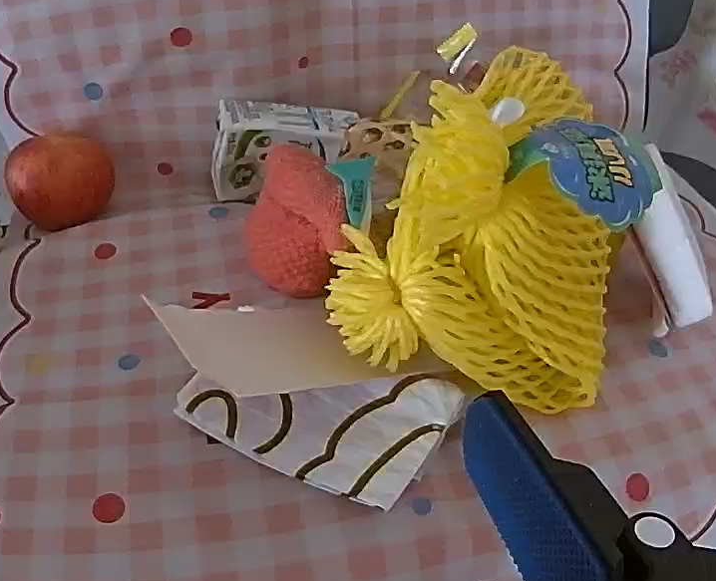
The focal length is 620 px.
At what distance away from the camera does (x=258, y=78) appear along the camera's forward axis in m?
0.422

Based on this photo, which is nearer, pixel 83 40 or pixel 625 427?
pixel 625 427

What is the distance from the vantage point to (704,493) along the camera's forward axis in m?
0.291

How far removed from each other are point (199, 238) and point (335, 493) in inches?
8.25

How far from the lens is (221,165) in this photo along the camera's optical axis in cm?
42.1

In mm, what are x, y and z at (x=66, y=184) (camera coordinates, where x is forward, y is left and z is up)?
(387, 200, 72)

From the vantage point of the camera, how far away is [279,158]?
1.088ft

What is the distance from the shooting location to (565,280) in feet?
0.927

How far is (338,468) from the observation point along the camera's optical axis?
0.266 meters

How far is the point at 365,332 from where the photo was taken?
0.257 m

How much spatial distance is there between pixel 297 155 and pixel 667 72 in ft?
2.312

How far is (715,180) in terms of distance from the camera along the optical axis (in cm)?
52.6

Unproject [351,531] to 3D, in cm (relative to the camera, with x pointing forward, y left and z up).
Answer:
(25.6, -0.1, -10.5)

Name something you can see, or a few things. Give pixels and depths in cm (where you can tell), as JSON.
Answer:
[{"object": "pink checked cloth", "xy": [132, 558], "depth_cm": 23.8}, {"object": "red apple", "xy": [59, 181], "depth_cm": 38.4}, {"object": "beige card", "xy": [259, 348], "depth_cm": 26.7}, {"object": "yellow foam net", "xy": [499, 267]}, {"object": "small carton", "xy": [264, 136]}]

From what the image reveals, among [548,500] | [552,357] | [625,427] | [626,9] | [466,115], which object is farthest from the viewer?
[626,9]

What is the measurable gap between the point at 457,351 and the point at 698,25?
722 millimetres

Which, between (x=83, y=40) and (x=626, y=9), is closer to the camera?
(x=83, y=40)

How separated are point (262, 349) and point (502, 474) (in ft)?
0.573
